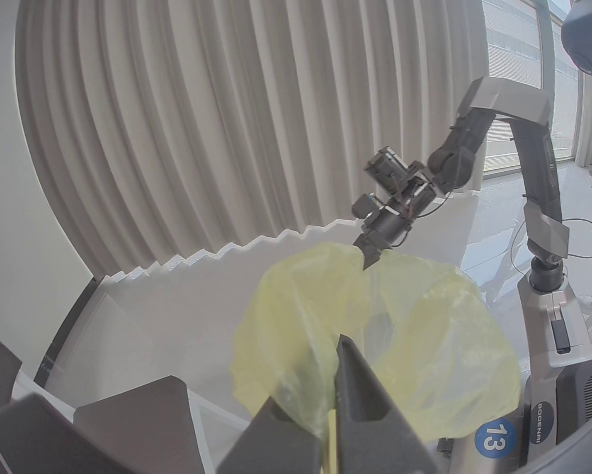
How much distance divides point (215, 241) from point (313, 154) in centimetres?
90.0

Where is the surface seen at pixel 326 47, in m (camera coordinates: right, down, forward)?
(0.138, -1.035, 0.917)

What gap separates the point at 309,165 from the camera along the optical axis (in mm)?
1284

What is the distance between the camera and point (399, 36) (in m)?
0.88

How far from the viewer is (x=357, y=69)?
39.43 inches

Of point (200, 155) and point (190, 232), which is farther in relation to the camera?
point (190, 232)

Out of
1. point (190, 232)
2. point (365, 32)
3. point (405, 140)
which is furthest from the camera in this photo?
point (190, 232)

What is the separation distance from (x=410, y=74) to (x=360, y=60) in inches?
13.97

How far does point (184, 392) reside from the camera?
357 mm

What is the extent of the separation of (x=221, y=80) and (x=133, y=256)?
141.7 cm

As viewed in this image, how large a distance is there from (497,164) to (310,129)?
6.937 ft

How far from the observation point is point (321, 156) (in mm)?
1285

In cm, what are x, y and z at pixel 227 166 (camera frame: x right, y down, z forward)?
(-42.9, -42.8, 127.9)

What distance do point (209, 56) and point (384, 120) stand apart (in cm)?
112.5

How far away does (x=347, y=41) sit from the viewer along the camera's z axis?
923 mm

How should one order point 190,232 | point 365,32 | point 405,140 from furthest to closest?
point 190,232, point 405,140, point 365,32

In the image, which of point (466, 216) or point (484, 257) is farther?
point (466, 216)

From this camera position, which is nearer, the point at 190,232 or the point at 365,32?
the point at 365,32

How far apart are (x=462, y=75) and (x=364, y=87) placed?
74.6cm

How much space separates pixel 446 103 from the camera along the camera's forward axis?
107.5cm

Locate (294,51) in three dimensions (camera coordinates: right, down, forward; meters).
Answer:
(-0.036, -0.984, 0.917)

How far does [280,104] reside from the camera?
1.10 meters

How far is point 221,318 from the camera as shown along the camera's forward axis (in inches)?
41.87
